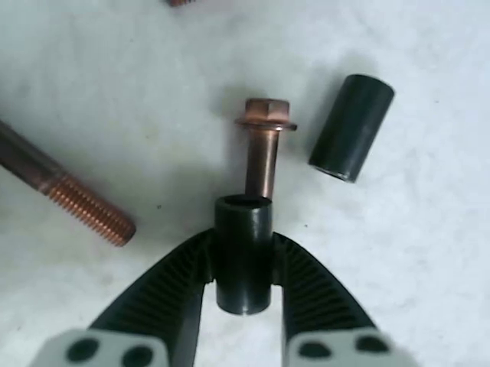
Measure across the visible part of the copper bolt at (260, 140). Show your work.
Actual span: about 3.2 cm
Edge pixels: (245, 185), (275, 99)
Span in pixels = sqrt((275 - 245)^2 + (185 - 99)^2) = 91 px
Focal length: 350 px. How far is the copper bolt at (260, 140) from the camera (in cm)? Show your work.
Distance = focal length * actual span / span in pixels = 350 * 3.2 / 91 = 12.3 cm
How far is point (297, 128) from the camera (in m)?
0.129
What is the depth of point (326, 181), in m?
0.134
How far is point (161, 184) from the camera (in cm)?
11.7
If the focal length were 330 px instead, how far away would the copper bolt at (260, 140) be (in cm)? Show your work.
Distance = focal length * actual span / span in pixels = 330 * 3.2 / 91 = 11.6 cm
